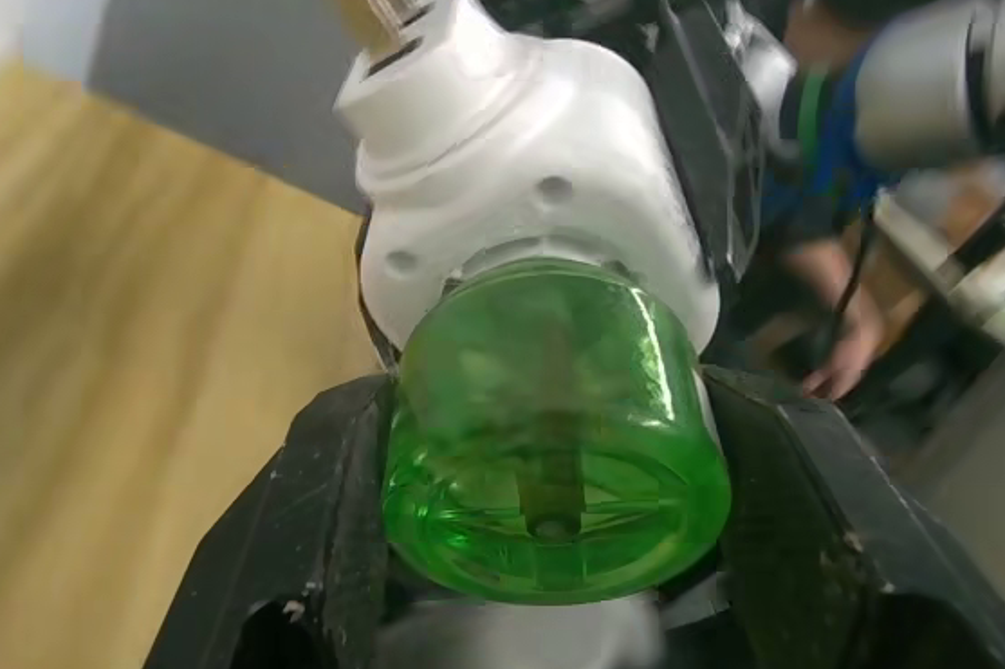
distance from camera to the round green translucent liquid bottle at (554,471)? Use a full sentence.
The range from the camera to the round green translucent liquid bottle at (554,471) is 0.082 m.

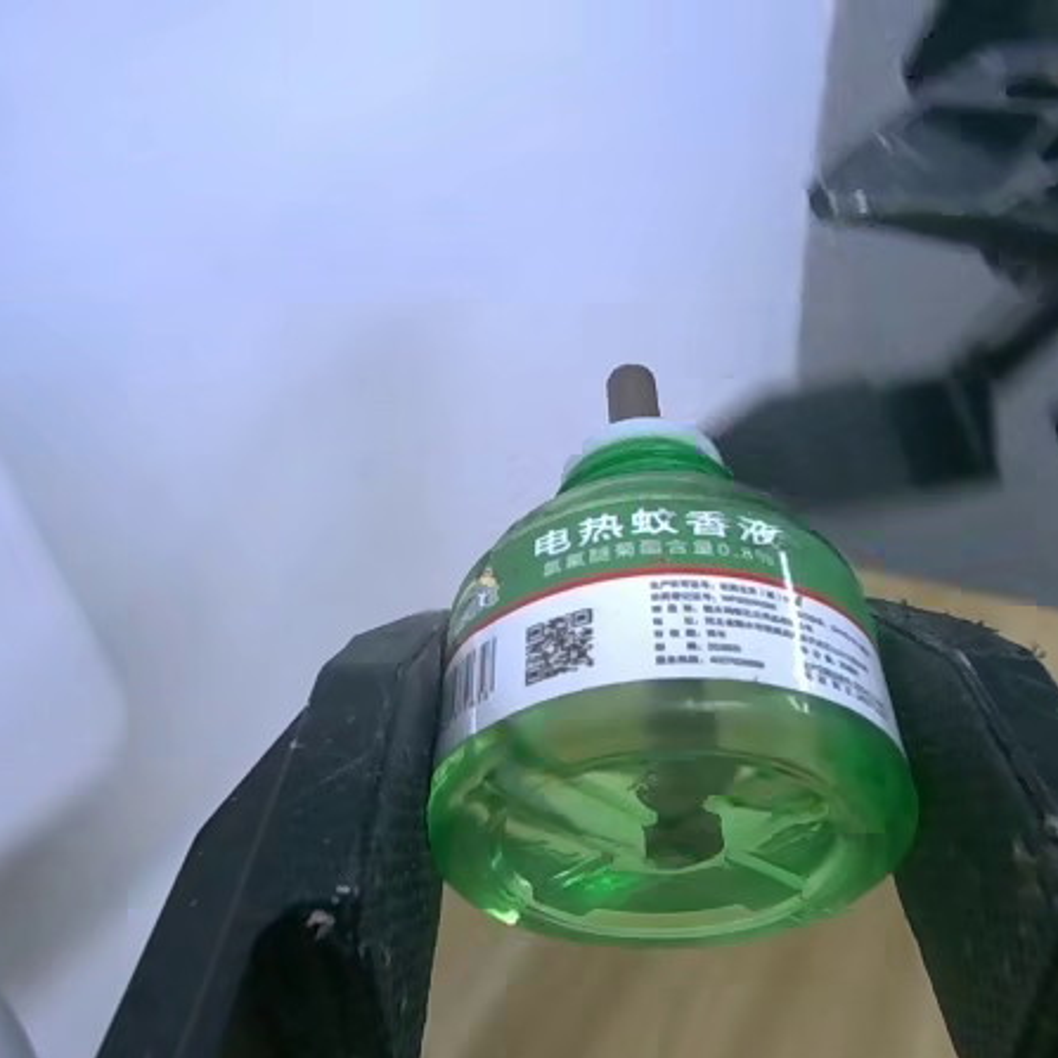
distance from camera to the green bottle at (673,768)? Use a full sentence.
The range from the camera to the green bottle at (673,768) is 0.070 m.

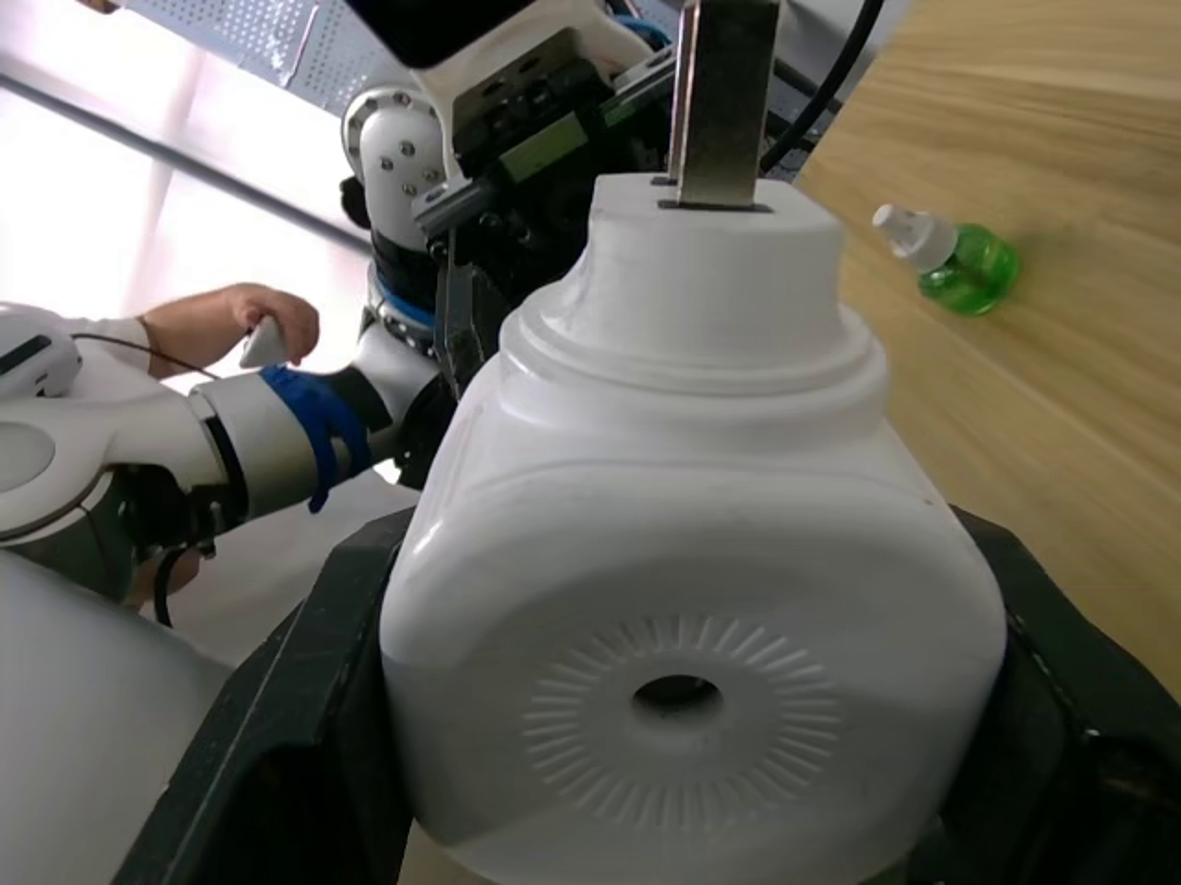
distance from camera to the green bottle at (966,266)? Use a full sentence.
The range from the camera to the green bottle at (966,266) is 0.377 m.

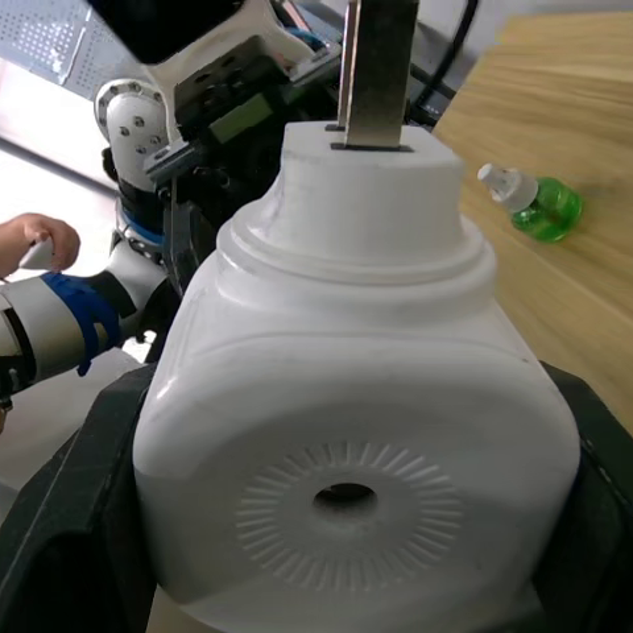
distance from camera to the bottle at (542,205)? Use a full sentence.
The range from the camera to the bottle at (542,205) is 0.384 m.

